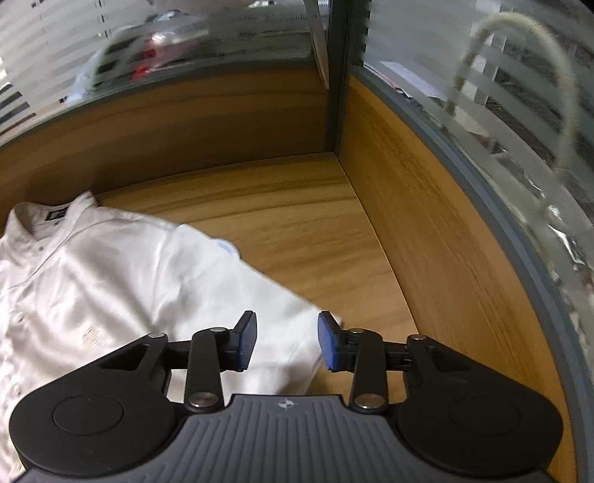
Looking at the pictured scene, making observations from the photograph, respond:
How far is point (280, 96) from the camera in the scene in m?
0.279

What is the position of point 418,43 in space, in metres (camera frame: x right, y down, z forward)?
(0.094, -0.151, 0.162)

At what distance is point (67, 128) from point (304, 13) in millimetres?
288

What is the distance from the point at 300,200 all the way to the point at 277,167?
0.208 ft

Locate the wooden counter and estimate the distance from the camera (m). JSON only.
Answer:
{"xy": [295, 230], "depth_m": 0.281}

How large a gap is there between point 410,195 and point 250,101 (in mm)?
191

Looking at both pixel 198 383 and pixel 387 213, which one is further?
pixel 387 213

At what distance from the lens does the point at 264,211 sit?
29.6 cm

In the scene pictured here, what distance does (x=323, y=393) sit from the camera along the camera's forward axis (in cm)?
19.1

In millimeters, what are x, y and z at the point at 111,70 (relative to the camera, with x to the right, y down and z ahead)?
(-197, -187, 214)

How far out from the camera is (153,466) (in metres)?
0.033

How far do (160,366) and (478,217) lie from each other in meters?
0.170

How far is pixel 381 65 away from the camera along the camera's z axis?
0.216 meters

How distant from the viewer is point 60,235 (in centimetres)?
25.6

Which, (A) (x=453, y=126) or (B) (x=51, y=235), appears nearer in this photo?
(A) (x=453, y=126)

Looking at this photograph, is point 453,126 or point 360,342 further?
point 453,126

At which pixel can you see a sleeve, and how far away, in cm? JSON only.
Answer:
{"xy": [257, 299], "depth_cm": 22.9}

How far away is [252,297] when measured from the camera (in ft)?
0.753

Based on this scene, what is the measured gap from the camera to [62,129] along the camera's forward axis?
0.223 metres
